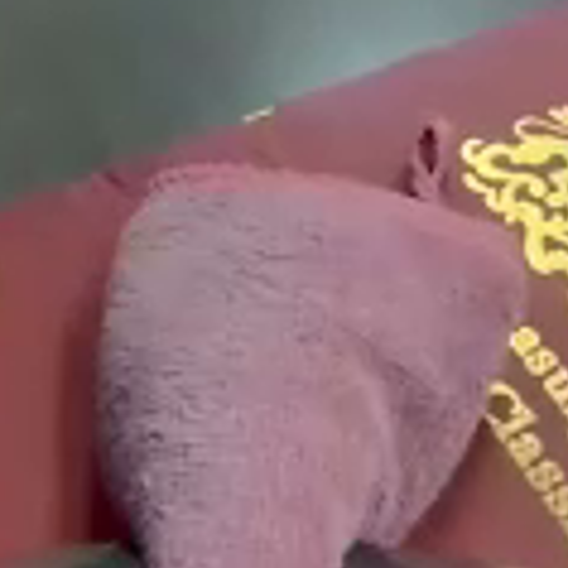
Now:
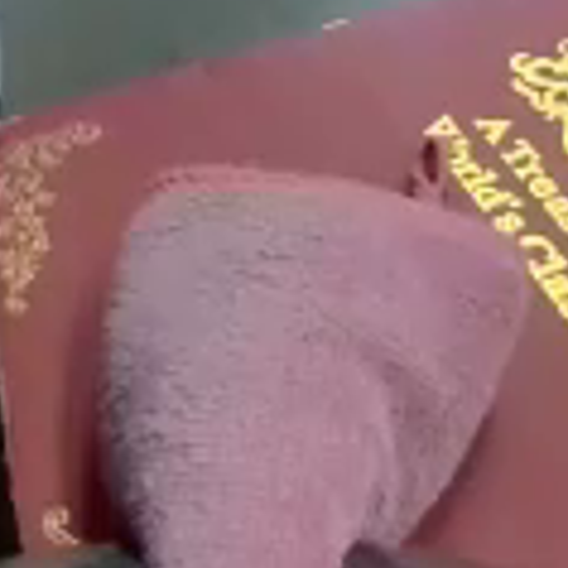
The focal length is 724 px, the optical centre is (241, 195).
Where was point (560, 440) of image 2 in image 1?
out of view
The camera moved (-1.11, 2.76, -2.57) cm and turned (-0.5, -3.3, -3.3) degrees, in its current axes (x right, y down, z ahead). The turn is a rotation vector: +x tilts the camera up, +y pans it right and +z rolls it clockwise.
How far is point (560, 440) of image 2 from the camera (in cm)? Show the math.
Match in image 1: out of view, so can't triangulate
Estimated depth ≈ 11.8 cm
